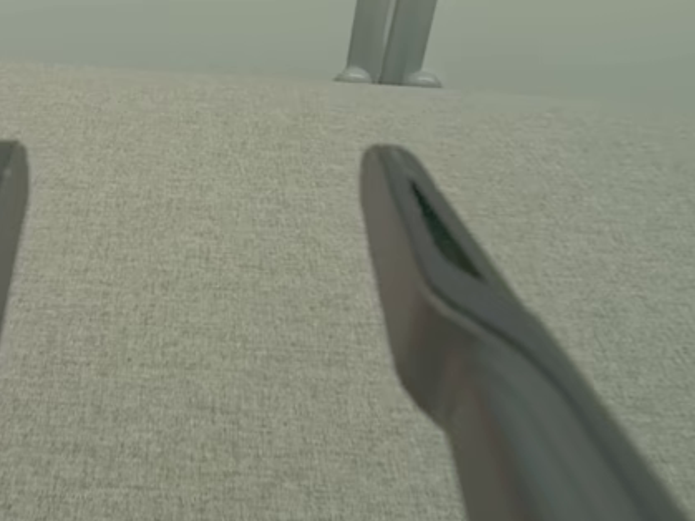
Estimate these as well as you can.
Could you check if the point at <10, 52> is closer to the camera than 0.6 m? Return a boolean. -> false
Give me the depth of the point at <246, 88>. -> 0.446 m
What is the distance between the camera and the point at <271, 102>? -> 0.431 m
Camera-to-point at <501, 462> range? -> 0.075 m
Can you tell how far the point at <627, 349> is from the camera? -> 0.318 m
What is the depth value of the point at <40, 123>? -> 0.377 m
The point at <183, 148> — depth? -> 0.379 m
